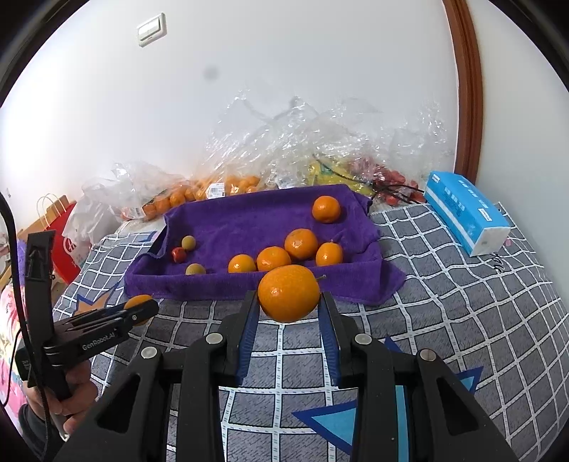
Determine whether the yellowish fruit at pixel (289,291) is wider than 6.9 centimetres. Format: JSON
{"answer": false}

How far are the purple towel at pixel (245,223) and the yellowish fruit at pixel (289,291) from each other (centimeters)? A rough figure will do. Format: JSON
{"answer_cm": 28}

